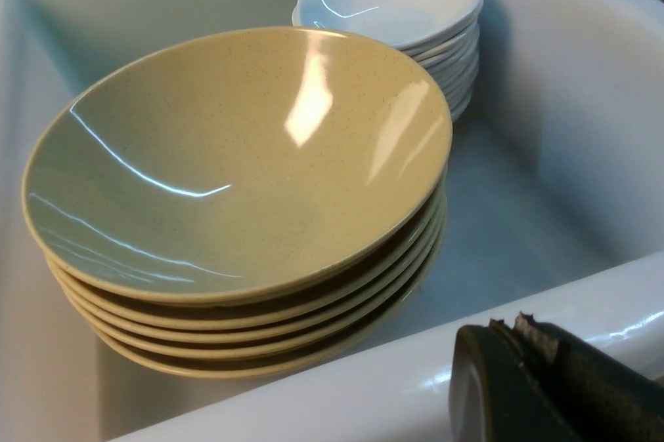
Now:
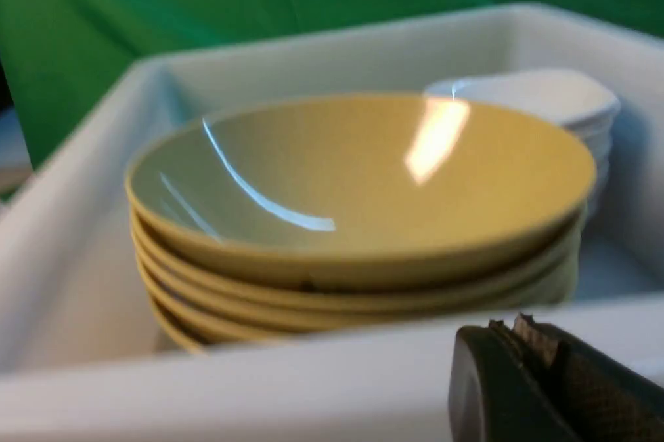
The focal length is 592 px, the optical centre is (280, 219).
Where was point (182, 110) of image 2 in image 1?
[57, 39]
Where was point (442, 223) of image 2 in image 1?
[334, 162]
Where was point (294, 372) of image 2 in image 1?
[223, 436]
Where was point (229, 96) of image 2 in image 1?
[101, 13]
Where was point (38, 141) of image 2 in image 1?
out of view
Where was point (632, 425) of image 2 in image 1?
on the gripper
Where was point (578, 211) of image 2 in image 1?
[440, 180]
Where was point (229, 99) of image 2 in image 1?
[102, 17]
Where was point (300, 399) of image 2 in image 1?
out of view
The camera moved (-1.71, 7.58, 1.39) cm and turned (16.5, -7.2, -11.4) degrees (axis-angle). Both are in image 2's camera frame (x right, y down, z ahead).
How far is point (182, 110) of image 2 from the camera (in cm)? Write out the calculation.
Match in image 1: (57, 39)
Lens distortion: small
Without the rotation = (57, 39) rotated by (-16.5, 7.2, 11.4) degrees = (167, 187)
Shift in y = 187 − 110 = 77 px
Pixels from centre = 187 − 219 = -32 px
Depth = (focal length × move down − pixels from centre × move ahead) ÷ shift = (592 × 7.58 − (-32) × 1.39) ÷ 77 = (4487.36 − (-44.48)) ÷ 77 = 4531.84 ÷ 77 = 58.9 cm
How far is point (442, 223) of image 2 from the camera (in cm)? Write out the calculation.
Match in image 1: (334, 162)
Lens distortion: small
Without the rotation = (334, 162) rotated by (-16.5, 7.2, 11.4) degrees = (405, 354)
Shift in y = 354 − 223 = 131 px
Pixels from centre = 354 − 219 = 135 px
Depth = (focal length × move down − pixels from centre × move ahead) ÷ shift = (592 × 7.58 − 135 × 1.39) ÷ 131 = (4487.36 − 187.65) ÷ 131 = 4299.71 ÷ 131 = 32.8 cm
